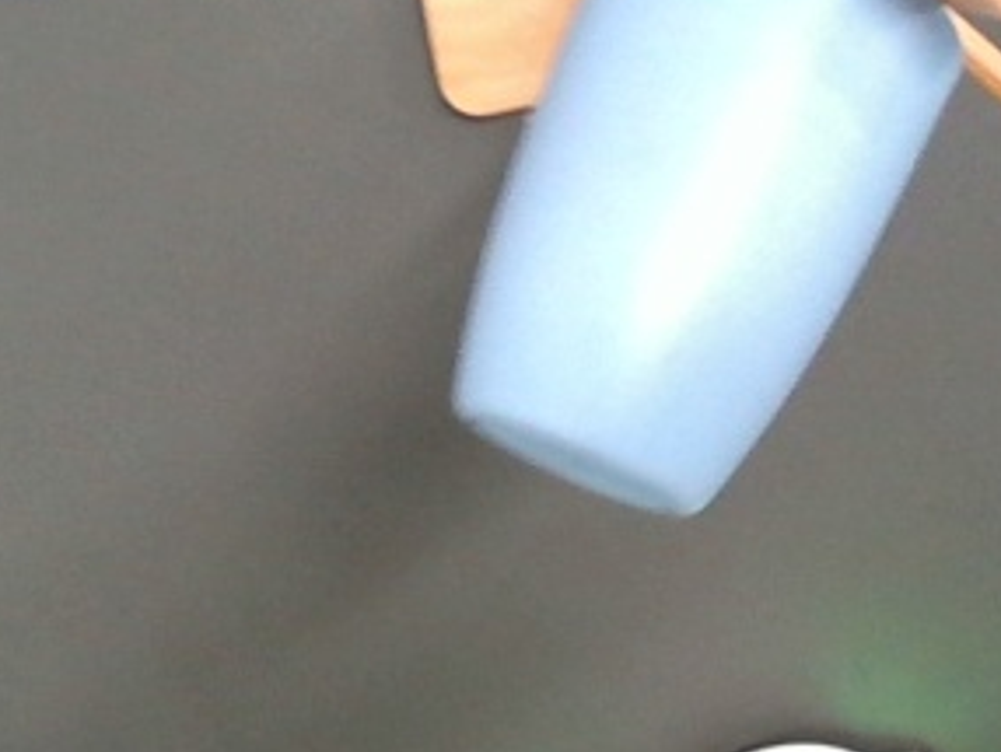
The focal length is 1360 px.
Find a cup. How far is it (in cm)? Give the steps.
Pixel: (757, 64)
Opposite edges: (526, 124), (861, 268)
Apparent span = sqrt((861 - 526)^2 + (268 - 124)^2) = 365 px
Actual span ≈ 7.1 cm
Depth = focal length * actual span / apparent span = 1360 * 7.1 / 365 = 26.5 cm
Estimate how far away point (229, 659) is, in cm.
63.2
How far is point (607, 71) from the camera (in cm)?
25.5
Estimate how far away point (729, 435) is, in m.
0.255
